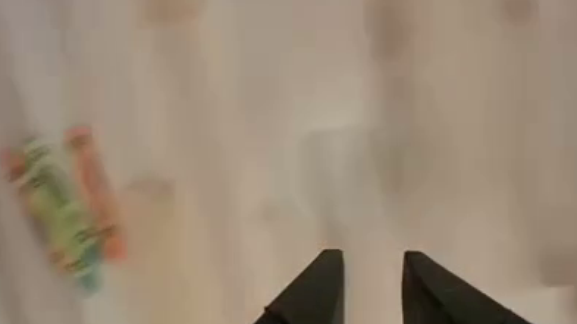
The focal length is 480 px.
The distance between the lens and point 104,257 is 33 cm.
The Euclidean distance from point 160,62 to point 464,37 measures 18 cm.
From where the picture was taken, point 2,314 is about 36 cm away.
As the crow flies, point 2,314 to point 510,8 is 39 cm.
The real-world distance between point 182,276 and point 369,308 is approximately 12 cm.
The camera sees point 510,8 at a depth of 25 cm.
